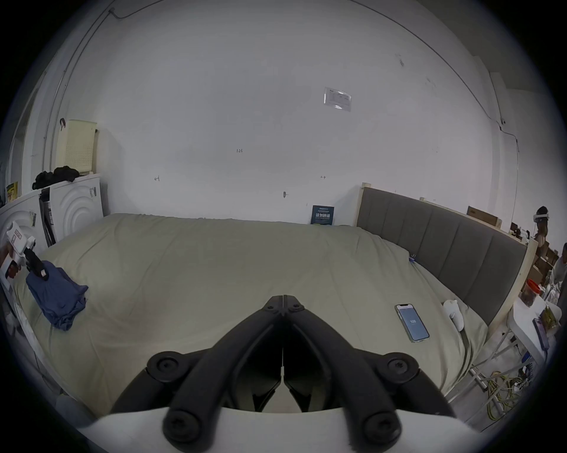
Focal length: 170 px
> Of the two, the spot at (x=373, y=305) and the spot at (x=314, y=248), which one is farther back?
the spot at (x=314, y=248)
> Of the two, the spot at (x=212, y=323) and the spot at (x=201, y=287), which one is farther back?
the spot at (x=201, y=287)
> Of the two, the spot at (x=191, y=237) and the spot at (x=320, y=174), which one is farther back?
the spot at (x=320, y=174)
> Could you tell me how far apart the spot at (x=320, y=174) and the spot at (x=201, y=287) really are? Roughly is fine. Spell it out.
one hundred six centimetres
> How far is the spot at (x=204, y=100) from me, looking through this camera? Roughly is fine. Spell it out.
eighty-eight centimetres
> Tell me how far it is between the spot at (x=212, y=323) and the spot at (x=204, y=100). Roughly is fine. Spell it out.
one hundred thirty-two centimetres
